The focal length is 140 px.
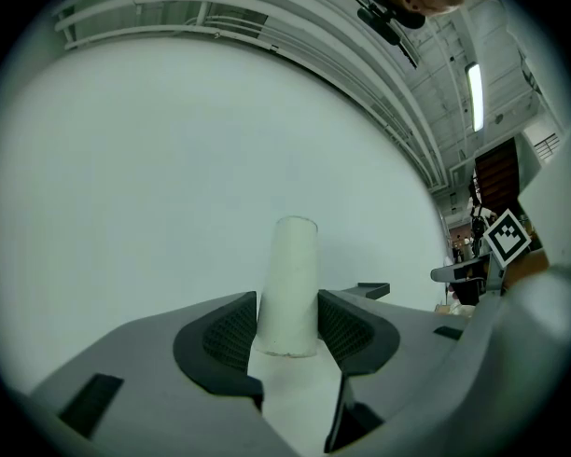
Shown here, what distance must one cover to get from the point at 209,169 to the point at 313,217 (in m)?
0.266

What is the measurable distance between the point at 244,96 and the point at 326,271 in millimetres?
617

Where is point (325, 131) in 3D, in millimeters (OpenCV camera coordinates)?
(174, -427, 528)

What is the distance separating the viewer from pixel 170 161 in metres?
0.222

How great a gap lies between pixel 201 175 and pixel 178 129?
155 millimetres

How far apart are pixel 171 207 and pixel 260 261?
0.192m

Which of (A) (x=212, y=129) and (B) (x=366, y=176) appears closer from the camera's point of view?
(A) (x=212, y=129)

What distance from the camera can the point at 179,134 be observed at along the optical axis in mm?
242

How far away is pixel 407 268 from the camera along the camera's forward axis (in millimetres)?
590

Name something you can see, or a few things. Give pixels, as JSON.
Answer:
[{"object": "tube", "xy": [291, 270]}]

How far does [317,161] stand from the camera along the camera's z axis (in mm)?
426

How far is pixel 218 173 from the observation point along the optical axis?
0.266 metres

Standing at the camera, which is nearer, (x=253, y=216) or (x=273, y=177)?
(x=253, y=216)

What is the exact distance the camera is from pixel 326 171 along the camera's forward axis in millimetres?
433

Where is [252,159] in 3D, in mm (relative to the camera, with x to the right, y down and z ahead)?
(-80, -167, 312)

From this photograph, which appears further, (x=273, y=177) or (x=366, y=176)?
(x=366, y=176)

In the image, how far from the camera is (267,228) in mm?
284

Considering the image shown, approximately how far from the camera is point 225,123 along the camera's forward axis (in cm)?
30.5
